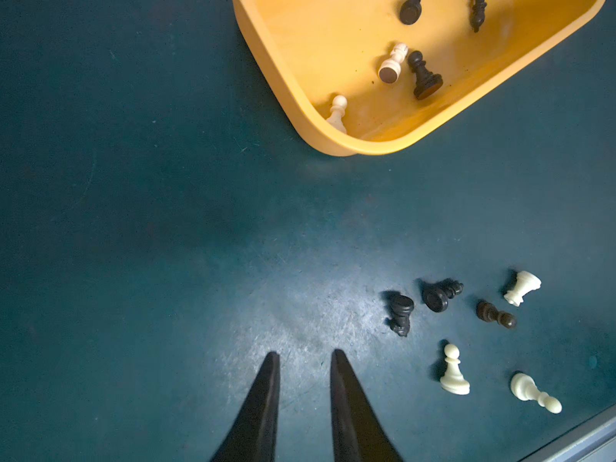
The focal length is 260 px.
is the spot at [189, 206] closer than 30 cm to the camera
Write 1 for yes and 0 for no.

1

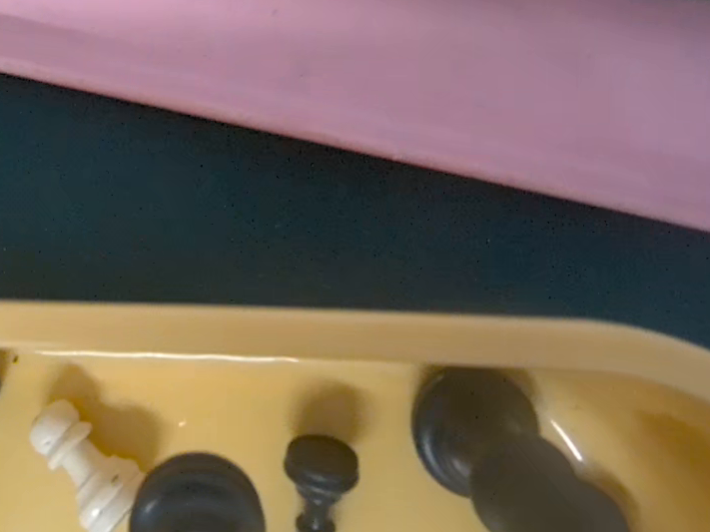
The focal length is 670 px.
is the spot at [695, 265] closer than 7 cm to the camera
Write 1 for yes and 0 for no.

0

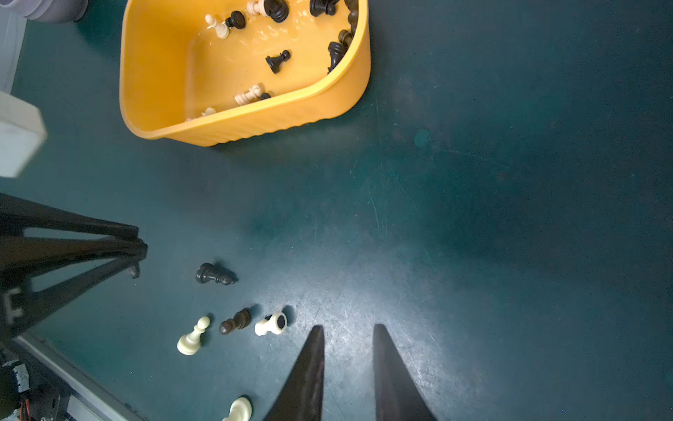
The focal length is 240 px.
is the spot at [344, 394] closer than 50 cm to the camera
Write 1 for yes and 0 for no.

1

